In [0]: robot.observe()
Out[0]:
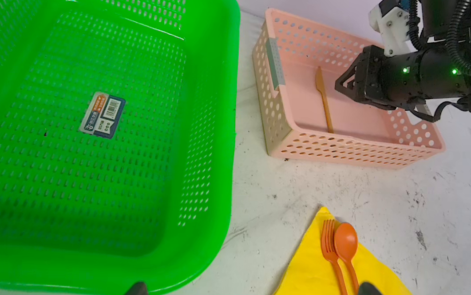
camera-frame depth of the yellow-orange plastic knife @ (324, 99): 0.52 m
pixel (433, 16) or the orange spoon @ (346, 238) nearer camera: Pixel (433, 16)
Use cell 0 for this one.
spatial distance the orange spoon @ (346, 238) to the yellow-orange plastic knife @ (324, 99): 0.23 m
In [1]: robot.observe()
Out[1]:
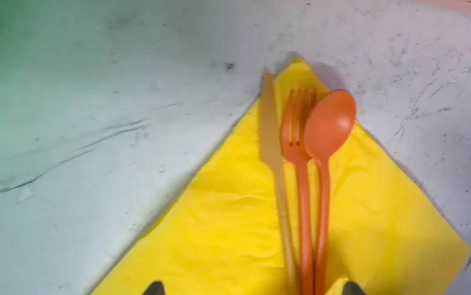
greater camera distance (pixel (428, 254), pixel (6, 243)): Pixel (428, 254)
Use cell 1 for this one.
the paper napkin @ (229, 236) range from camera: 0.20 m
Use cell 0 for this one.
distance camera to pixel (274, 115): 0.40 m
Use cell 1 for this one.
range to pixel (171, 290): 0.20 m
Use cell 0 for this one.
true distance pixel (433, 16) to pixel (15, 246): 0.45 m
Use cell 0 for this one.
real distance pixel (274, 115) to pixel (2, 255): 0.30 m
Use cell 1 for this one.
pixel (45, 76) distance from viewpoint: 0.17 m
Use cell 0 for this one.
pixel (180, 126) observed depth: 0.39 m
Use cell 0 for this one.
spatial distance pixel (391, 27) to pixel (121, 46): 0.36 m
